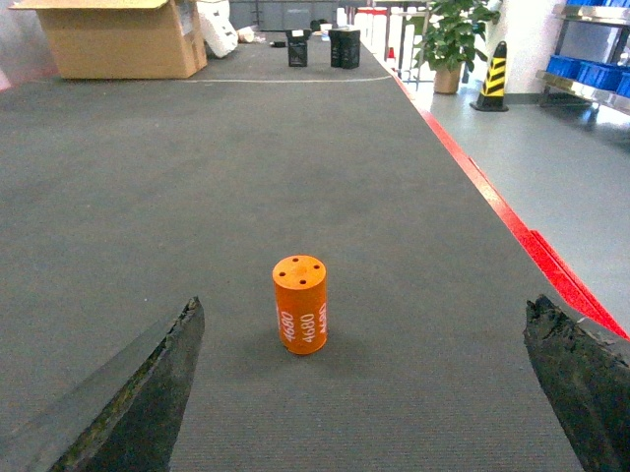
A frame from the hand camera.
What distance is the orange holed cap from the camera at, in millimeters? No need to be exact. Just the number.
317
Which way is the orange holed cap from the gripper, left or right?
left
